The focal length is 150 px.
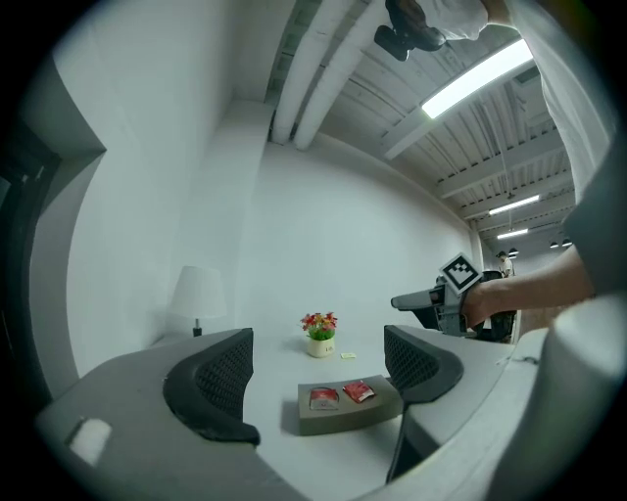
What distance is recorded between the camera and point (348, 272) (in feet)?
4.16

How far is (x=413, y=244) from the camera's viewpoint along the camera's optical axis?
1708mm

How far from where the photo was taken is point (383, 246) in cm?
148.3

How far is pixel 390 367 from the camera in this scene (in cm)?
7.2

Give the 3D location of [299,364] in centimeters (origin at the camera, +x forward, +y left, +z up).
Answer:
(50.6, 7.0, -45.3)

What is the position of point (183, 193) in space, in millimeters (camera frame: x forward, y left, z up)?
(620, 731, 322)

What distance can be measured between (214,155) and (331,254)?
1147mm

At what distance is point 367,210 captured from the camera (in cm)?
146.7

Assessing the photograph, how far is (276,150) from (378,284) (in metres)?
1.62

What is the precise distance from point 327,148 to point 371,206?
2.631 feet

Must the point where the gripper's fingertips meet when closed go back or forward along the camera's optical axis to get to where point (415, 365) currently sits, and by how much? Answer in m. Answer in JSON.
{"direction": "back", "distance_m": 0.059}

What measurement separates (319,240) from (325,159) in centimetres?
86.6

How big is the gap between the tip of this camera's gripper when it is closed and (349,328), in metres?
1.28

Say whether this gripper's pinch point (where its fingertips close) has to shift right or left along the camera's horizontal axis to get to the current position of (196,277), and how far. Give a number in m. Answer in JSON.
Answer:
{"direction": "left", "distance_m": 0.406}

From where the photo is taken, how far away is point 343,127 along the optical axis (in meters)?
1.40

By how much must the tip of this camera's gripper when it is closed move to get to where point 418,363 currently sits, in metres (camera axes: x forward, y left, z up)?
(-0.061, -0.038, 0.003)

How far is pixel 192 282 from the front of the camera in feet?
1.29

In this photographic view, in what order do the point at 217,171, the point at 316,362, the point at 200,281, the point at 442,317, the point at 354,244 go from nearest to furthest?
the point at 442,317 < the point at 200,281 < the point at 316,362 < the point at 217,171 < the point at 354,244

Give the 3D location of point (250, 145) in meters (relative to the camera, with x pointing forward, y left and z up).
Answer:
(0.880, 0.479, 0.770)

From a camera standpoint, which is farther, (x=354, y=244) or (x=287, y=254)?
(x=354, y=244)

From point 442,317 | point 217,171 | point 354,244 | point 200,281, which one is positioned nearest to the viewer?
point 442,317

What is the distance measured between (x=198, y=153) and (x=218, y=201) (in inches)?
13.70

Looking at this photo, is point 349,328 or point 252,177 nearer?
point 252,177

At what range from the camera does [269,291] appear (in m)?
0.98

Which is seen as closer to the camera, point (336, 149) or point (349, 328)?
point (349, 328)

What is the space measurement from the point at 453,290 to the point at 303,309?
3.234 feet

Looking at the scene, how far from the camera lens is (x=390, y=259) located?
4.925 ft
